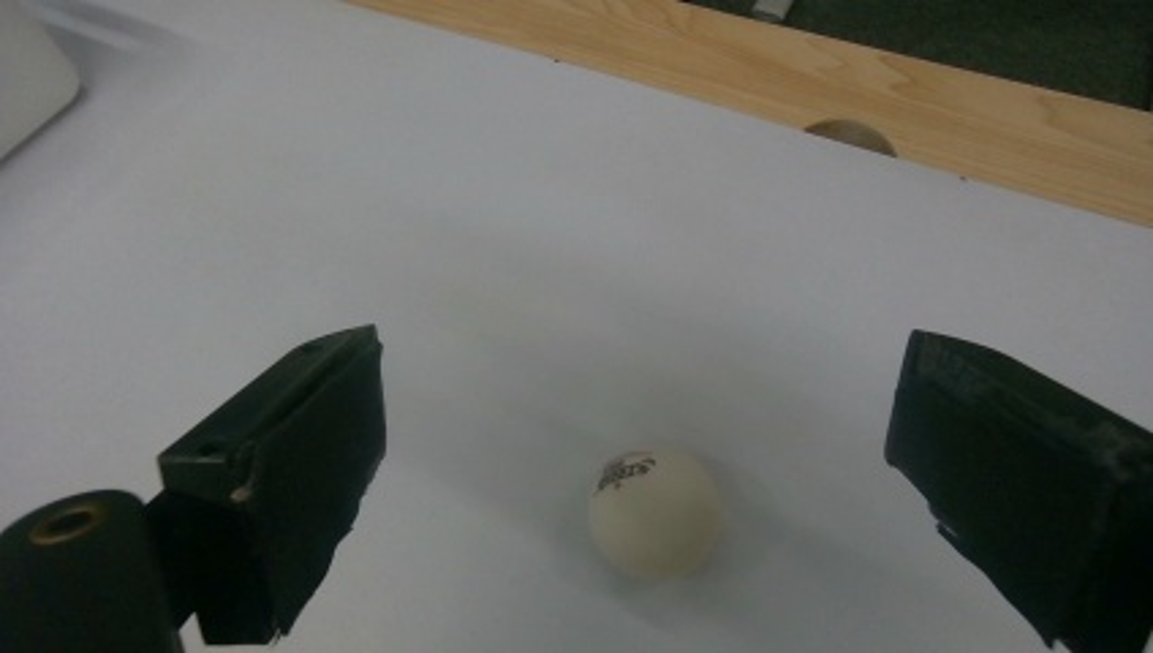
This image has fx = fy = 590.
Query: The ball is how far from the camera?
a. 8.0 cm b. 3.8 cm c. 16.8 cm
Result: c. 16.8 cm
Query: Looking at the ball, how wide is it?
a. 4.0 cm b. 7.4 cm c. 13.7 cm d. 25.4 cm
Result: a. 4.0 cm
